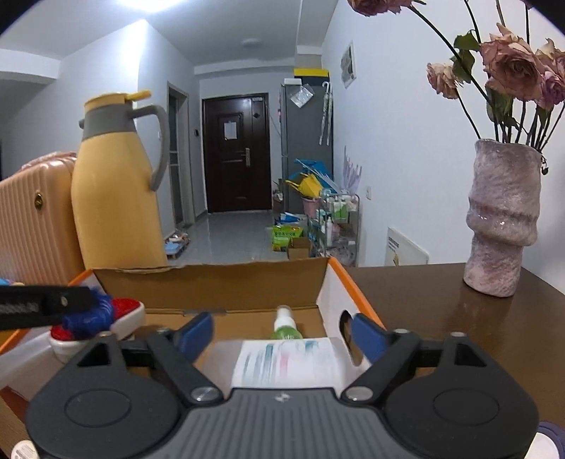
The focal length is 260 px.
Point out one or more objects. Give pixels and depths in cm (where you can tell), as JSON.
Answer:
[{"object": "dark door", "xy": [237, 152], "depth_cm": 427.9}, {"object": "white cap", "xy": [284, 318]}, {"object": "dark brown wooden table", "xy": [424, 318], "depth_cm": 29.6}]

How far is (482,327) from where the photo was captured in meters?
0.258

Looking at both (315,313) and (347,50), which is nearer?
(315,313)

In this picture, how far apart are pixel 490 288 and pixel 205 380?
43.4cm

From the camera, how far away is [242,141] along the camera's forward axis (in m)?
4.216

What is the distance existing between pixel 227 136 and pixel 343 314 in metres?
4.588

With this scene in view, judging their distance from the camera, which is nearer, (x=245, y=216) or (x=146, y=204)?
(x=146, y=204)

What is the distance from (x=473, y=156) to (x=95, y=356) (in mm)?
914

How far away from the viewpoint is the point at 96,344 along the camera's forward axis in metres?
0.071

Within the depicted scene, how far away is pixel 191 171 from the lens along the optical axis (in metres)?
3.792

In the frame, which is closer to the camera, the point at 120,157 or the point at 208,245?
the point at 120,157

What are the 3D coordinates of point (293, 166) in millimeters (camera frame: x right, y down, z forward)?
(104, -959, 2730)

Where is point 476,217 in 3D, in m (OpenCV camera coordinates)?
(0.300, -0.058, 0.324)

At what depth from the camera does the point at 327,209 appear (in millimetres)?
1869

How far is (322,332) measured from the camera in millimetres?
286

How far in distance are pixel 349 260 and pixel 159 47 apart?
3.276 meters

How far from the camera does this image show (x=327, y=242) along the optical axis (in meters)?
1.944

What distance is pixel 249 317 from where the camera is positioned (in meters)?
0.317
